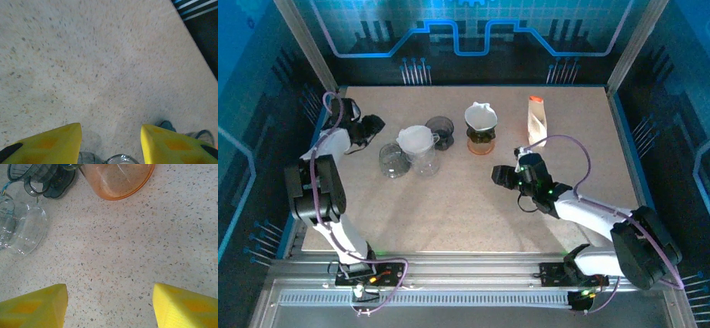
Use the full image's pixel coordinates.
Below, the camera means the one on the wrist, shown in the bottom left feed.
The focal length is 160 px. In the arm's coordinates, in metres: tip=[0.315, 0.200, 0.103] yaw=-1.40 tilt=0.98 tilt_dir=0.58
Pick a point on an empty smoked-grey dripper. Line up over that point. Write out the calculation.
Empty smoked-grey dripper: at (39, 164)
Going straight down, the gripper lands at: (153, 295)
Offset right in the image ~ -0.132 m
Offset up in the image ~ 0.188 m
Image right, in the arm's axes = (cos(yaw), sin(yaw)) = (cos(-1.40), sin(-1.40)) = (0.170, -0.985)
Image up, in the arm's axes = (-sin(yaw), cos(yaw)) = (0.985, 0.170)
Move = offset right * image right + offset up * image up = -0.132 * (0.170, -0.985) + 0.188 * (0.985, 0.170) = (0.163, 0.162) m
Target = tip + move = (0.315, 0.200) + (0.163, 0.162) = (0.478, 0.362) m
Distance to move = sqrt(0.163**2 + 0.162**2) = 0.230 m
Lined up before moving (within 0.02 m)? 0.230 >= 0.02, so no
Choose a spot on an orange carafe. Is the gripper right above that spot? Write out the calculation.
Orange carafe: at (119, 172)
Going straight down, the gripper lands at: (153, 295)
Offset right in the image ~ -0.032 m
Offset up in the image ~ 0.181 m
Image right, in the arm's axes = (cos(yaw), sin(yaw)) = (cos(-1.40), sin(-1.40)) = (0.170, -0.985)
Image up, in the arm's axes = (-sin(yaw), cos(yaw)) = (0.985, 0.170)
Move = offset right * image right + offset up * image up = -0.032 * (0.170, -0.985) + 0.181 * (0.985, 0.170) = (0.173, 0.062) m
Target = tip + move = (0.315, 0.200) + (0.173, 0.062) = (0.488, 0.262) m
Distance to move = sqrt(0.173**2 + 0.062**2) = 0.184 m
Lined up (within 0.02 m)? 0.184 >= 0.02, so no
